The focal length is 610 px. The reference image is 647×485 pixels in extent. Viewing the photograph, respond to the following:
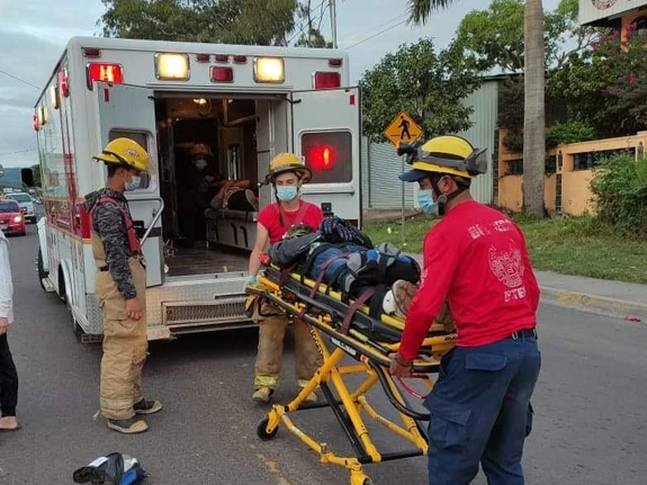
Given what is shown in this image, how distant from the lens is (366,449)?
3.15 meters

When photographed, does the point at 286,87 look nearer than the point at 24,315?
Yes

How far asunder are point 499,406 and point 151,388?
333 cm

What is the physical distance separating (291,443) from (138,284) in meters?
1.49

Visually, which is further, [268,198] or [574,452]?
[268,198]

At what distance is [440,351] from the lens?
2653mm

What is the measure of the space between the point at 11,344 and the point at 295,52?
4.47 meters

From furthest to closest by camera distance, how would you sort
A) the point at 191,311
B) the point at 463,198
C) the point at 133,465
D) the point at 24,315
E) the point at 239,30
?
the point at 239,30
the point at 24,315
the point at 191,311
the point at 133,465
the point at 463,198

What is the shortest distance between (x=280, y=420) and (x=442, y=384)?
167cm

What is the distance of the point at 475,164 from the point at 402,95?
15126 millimetres

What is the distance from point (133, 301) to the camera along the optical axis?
156 inches

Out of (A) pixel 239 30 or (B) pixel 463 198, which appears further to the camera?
(A) pixel 239 30

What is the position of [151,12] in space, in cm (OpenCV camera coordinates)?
(-761, -1016, 2639)

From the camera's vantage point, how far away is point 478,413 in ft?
8.18

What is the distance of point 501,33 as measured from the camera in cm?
2354

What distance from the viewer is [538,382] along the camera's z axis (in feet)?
17.1

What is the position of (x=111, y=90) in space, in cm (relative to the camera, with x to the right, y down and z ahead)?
(-172, -124, 484)

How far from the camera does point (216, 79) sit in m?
5.60

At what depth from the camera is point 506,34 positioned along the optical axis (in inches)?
916

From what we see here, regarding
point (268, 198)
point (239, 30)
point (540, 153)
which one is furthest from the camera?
point (239, 30)

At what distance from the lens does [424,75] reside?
1692 centimetres

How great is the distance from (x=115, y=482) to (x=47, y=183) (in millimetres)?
5547

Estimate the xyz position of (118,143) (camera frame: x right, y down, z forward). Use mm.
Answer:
(-1356, -657, 3937)
